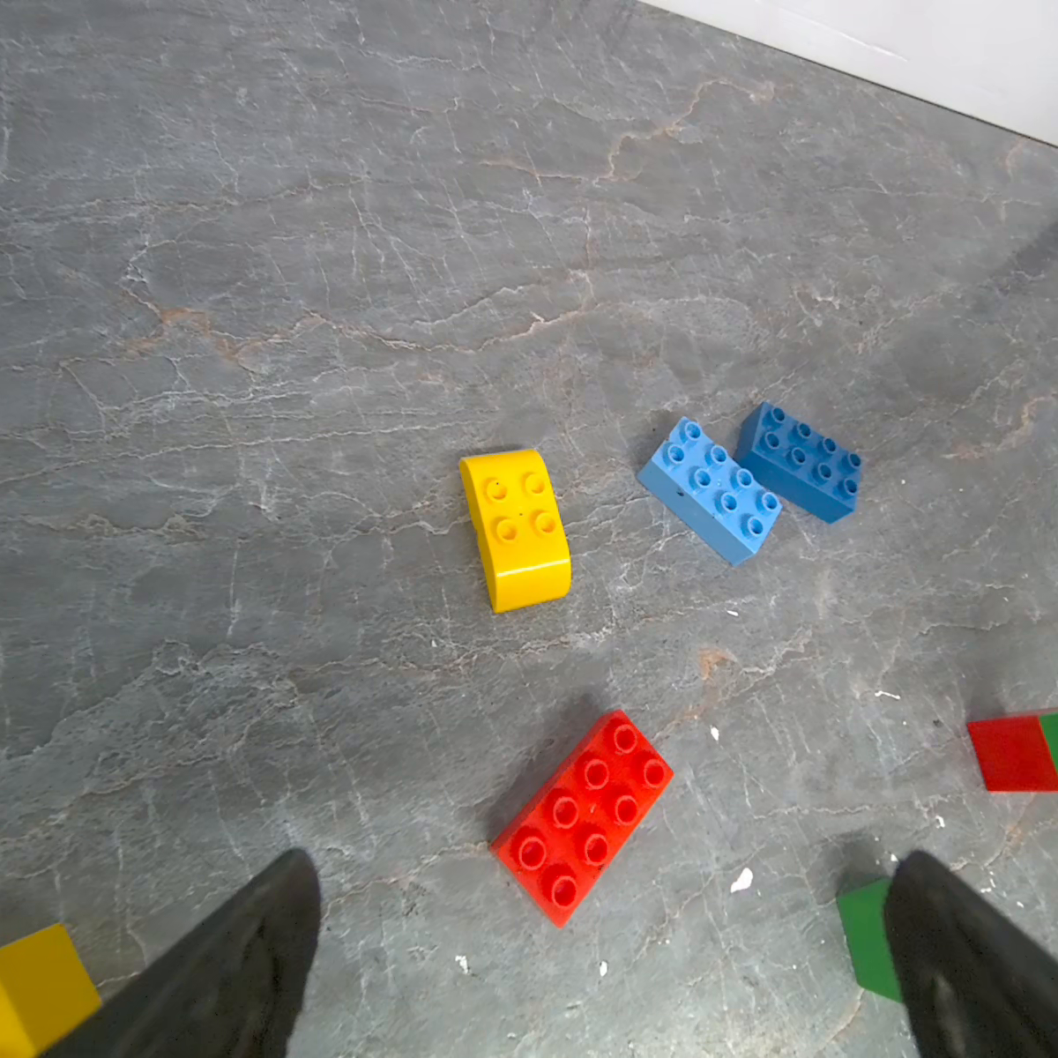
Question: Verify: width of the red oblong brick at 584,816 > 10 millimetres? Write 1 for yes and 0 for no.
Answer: 1

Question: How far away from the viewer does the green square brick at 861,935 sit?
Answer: 239 millimetres.

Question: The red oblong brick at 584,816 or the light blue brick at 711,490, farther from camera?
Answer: The light blue brick.

